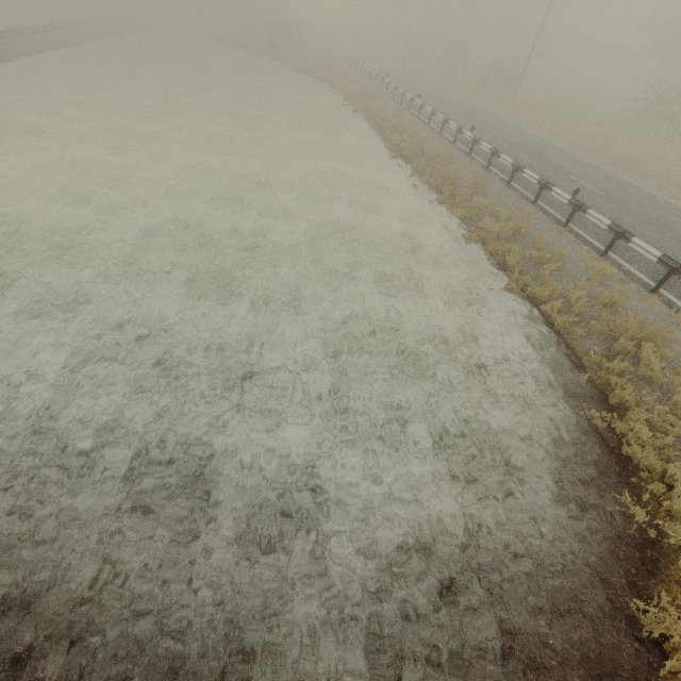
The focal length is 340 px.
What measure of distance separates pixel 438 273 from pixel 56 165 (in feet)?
53.3

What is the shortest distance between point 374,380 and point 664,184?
21552mm

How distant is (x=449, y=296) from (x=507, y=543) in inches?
253

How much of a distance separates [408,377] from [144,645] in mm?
5777

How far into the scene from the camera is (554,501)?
560 cm

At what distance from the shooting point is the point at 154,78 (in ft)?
94.0

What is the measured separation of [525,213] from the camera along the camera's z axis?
13.4 metres

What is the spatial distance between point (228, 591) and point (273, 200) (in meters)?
12.7

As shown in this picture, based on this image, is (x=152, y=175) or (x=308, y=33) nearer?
(x=152, y=175)

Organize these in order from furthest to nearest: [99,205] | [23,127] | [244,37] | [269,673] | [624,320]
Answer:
[244,37] > [23,127] > [99,205] > [624,320] > [269,673]

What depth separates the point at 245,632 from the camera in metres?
4.12

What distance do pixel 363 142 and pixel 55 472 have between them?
836 inches

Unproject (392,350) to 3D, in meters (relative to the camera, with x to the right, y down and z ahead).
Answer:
(1.21, 0.24, 7.96)

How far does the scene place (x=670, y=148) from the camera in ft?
77.5

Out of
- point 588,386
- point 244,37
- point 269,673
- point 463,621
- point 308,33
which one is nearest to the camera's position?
point 269,673

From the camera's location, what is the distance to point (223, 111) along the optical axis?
22.9 m

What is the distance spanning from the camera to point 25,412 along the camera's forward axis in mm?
5934

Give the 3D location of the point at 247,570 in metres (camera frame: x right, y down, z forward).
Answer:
(-1.25, 3.09, 4.57)

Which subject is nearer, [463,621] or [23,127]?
[463,621]

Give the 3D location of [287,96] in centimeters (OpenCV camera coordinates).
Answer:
(-432, -2004, 2794)

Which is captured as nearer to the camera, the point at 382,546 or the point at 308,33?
the point at 382,546

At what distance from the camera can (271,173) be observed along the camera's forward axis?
50.8 ft
